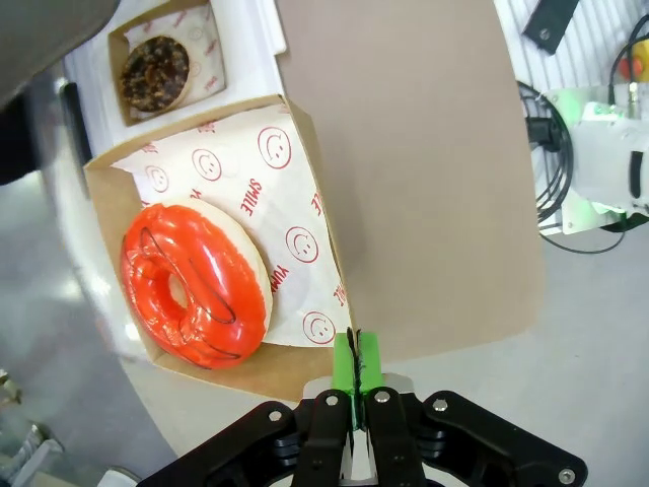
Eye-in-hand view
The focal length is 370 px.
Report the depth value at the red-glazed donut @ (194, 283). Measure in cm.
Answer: 15.2 cm
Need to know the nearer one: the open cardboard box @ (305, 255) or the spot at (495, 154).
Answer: the open cardboard box @ (305, 255)
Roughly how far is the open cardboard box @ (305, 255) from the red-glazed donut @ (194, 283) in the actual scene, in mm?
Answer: 51 mm
